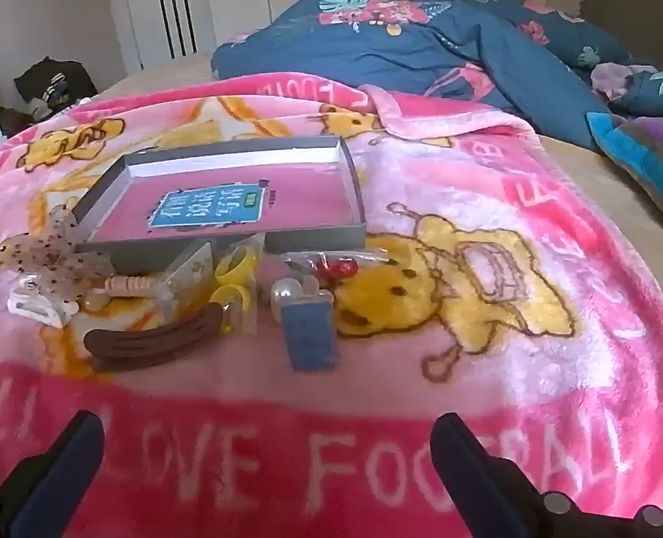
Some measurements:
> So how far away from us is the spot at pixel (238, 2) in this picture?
Its depth is about 227.7 cm.
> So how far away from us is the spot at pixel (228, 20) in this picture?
Its depth is about 235.7 cm.
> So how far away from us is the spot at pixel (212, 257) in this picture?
Its depth is about 33.4 cm.
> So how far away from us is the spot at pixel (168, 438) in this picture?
Its depth is about 22.0 cm.
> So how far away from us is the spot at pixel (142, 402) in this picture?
Its depth is about 23.7 cm.
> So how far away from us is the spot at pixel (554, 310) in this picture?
Its depth is about 30.1 cm.
